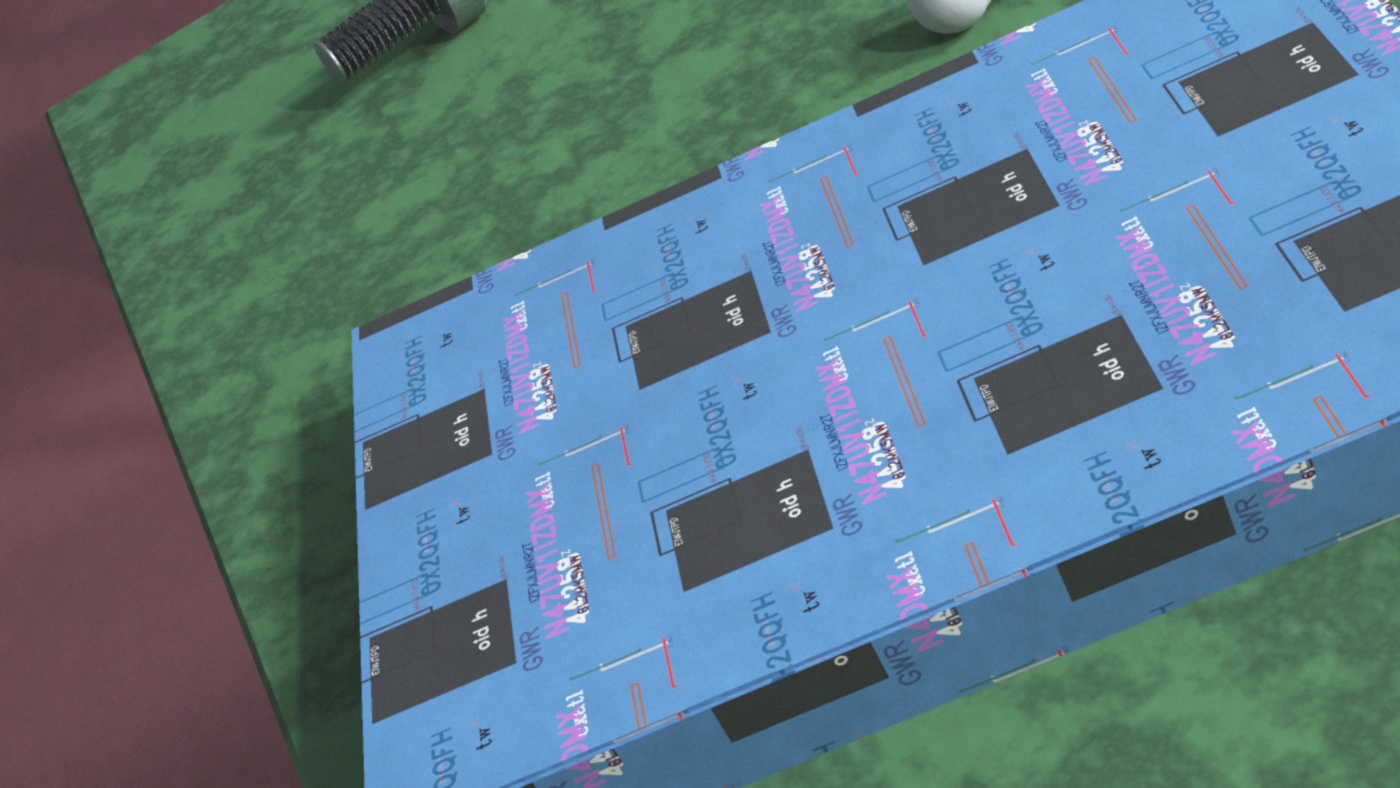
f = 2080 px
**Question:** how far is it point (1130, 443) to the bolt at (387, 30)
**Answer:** roughly 33.8 centimeters

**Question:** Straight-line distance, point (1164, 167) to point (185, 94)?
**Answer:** roughly 38.9 centimeters

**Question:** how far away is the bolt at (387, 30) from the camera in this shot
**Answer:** roughly 63.2 centimeters

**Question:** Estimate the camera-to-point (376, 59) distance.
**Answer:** roughly 63.6 centimeters

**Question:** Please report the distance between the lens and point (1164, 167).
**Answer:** roughly 41.9 centimeters

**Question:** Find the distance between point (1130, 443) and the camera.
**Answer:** roughly 36.6 centimeters

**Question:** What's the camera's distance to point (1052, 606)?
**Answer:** roughly 35.9 centimeters

